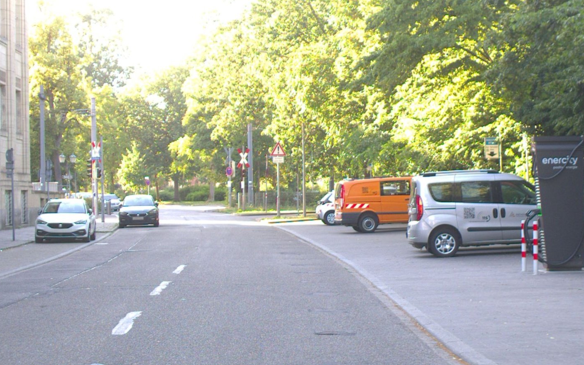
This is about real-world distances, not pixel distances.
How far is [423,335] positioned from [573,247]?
935 centimetres

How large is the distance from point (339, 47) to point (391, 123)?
1064cm

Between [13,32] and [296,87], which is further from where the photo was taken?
[296,87]

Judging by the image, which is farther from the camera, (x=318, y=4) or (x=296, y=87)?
(x=318, y=4)

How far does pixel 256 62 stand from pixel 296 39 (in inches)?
199

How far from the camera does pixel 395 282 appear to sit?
81.0 feet

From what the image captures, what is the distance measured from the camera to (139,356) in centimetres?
1362

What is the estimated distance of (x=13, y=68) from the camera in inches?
2174

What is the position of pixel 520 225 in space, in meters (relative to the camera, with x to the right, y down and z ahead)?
(5.03, 0.94, 31.35)

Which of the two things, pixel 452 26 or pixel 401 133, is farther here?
pixel 401 133

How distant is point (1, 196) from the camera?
51.9m

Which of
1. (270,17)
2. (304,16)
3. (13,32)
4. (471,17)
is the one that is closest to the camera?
(471,17)

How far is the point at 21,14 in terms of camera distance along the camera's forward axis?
57353 millimetres

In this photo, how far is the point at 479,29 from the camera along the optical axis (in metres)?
41.8

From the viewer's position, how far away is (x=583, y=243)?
2477cm

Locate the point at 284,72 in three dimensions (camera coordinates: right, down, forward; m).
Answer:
(-0.39, -5.55, 72.20)

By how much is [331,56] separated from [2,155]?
18.1 meters

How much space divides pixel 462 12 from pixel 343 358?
32.4m

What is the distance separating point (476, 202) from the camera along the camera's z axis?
103 ft

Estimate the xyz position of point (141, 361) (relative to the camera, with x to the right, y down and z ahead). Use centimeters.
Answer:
(-141, 166, 1329)

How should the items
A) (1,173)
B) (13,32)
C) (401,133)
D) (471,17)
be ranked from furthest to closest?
(401,133) → (13,32) → (1,173) → (471,17)

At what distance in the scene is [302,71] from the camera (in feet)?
218

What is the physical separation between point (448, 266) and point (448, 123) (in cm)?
2069
